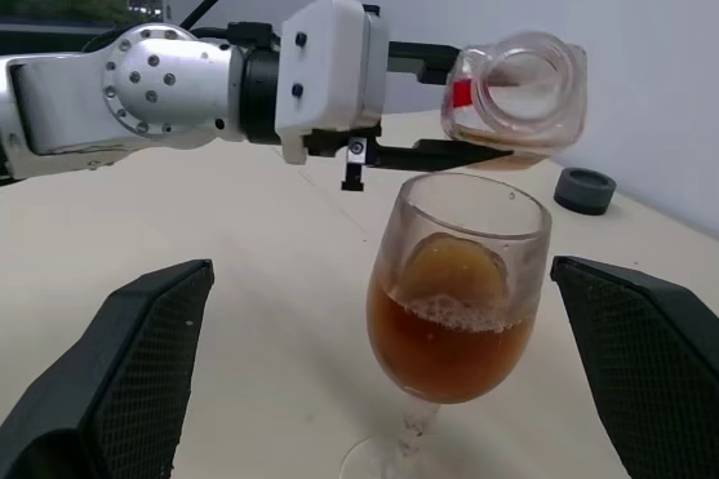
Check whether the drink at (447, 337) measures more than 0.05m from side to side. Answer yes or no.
Yes

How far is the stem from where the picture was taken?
0.273m

